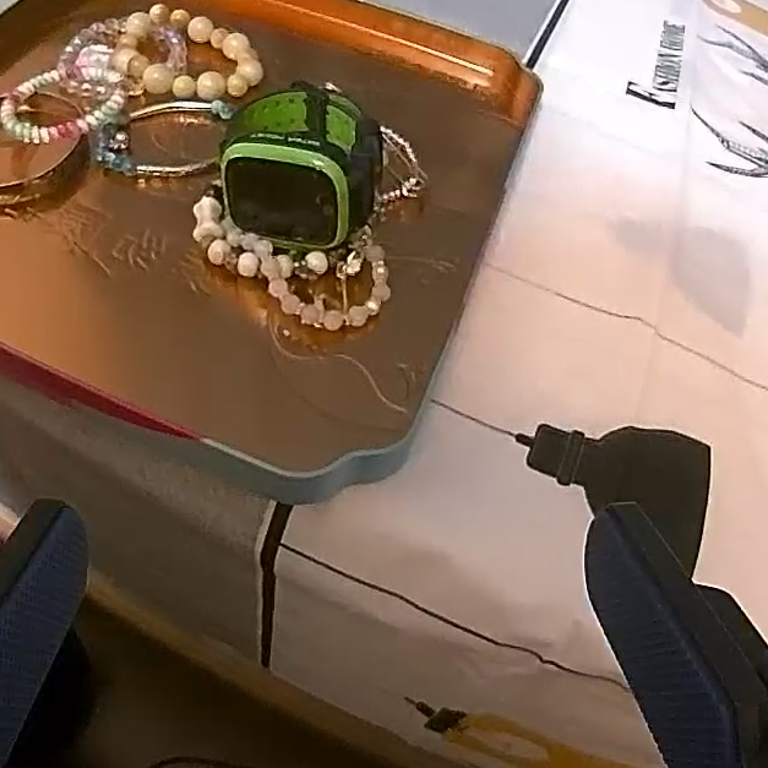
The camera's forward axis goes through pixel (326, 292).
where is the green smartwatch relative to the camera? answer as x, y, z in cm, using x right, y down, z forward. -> (-1.0, -4.6, 23.6)
